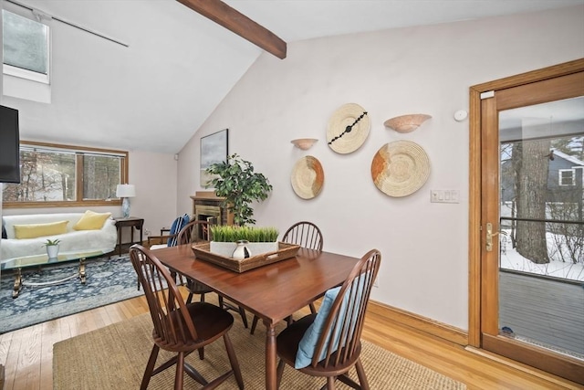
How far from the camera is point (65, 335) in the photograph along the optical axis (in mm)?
2057

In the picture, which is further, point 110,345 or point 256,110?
point 256,110

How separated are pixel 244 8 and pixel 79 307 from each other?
3.54 meters

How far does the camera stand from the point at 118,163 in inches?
203

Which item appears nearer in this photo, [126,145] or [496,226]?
[496,226]

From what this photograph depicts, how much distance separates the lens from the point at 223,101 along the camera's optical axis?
4.44m

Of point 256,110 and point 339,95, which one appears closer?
point 339,95

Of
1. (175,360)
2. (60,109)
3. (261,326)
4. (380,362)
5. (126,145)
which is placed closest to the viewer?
(175,360)

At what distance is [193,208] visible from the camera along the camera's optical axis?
16.0 feet

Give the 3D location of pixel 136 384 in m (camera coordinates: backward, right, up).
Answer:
(-1.53, -0.98, -1.19)

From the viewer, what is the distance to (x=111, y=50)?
3.14m

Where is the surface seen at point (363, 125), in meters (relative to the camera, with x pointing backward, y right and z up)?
(-2.46, 0.73, 0.70)

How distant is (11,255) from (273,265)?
4182 millimetres

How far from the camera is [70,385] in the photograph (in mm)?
1511

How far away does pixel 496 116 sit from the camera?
1.83 metres

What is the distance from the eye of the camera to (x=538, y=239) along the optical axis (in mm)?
1740

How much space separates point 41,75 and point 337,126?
169 inches

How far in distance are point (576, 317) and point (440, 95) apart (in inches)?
71.7

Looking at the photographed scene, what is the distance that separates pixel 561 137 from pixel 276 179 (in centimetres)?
269

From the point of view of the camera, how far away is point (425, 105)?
83.0 inches

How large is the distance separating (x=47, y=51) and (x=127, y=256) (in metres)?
3.38

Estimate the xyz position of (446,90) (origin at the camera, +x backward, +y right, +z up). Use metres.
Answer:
(-2.00, 1.28, 0.86)

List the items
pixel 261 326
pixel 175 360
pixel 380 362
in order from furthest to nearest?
pixel 261 326
pixel 380 362
pixel 175 360
